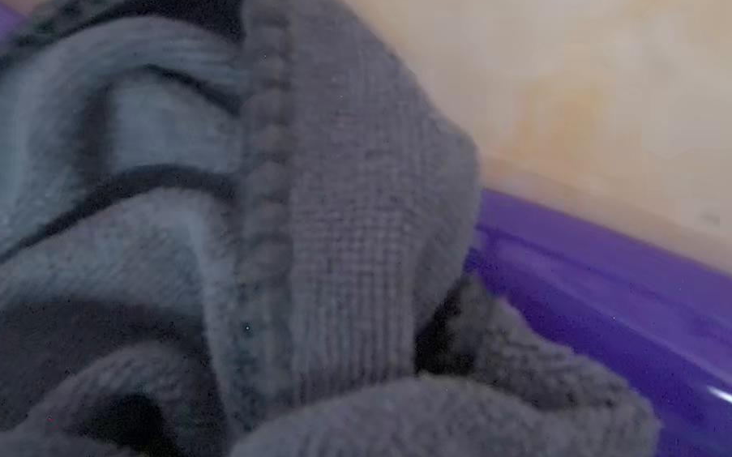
How much distance separates the camera from pixel (x=676, y=246)?
(A) 6.8 centimeters
(B) 9.9 centimeters
(C) 4.6 centimeters
(D) 14.6 centimeters
B
If I'm looking through this camera, how far away is pixel (x=686, y=224)?
(A) 4.5 centimeters
(B) 9.8 centimeters
B
What's the camera's distance to pixel (x=634, y=247)?
(A) 22.6 centimeters
(B) 14.9 centimeters
(C) 9.9 centimeters
(D) 6.5 centimeters
C
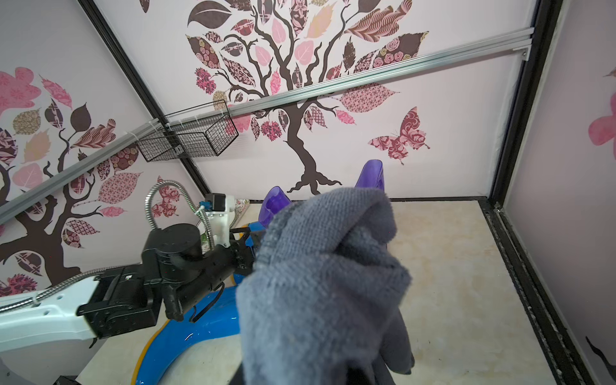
How much distance separates the camera from pixel (x=128, y=242)?
(A) 82.8 centimeters
(B) 19.4 centimeters
(C) 170.9 centimeters
(D) 40.1 centimeters
A
If I'm looking through this camera, how far away is pixel (x=246, y=348)?
(A) 12.0 centimeters
(B) 48.9 centimeters
(C) 5.9 centimeters
(D) 24.2 centimeters
C
What's the camera's distance to pixel (x=526, y=235)?
(A) 28.5 centimeters
(B) 14.0 centimeters
(C) 58.2 centimeters
C
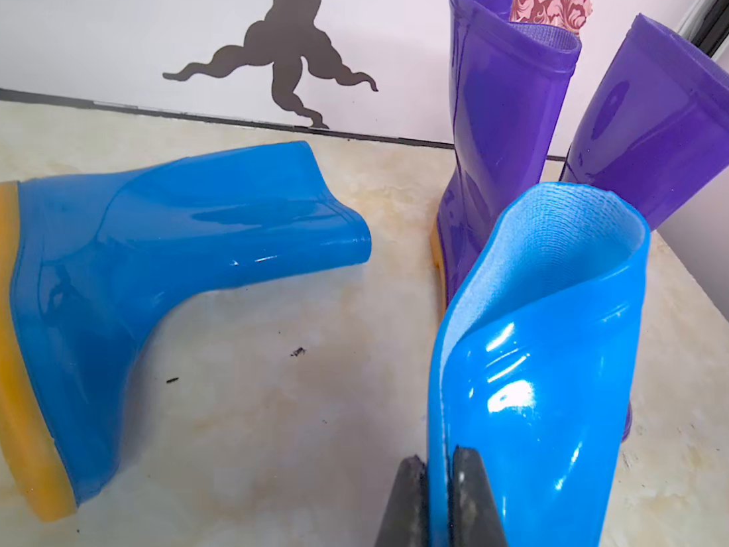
How much distance separates the camera from pixel (x=289, y=451)?
(A) 33.8 centimeters
(B) 12.5 centimeters
(C) 7.6 centimeters
(D) 20.6 centimeters
A
If I'm looking through this camera, how far away is pixel (x=703, y=457)?
(A) 40.7 centimeters
(B) 18.6 centimeters
A
What's the camera's distance to pixel (x=616, y=420)?
(A) 14.6 centimeters
(B) 9.5 centimeters
A
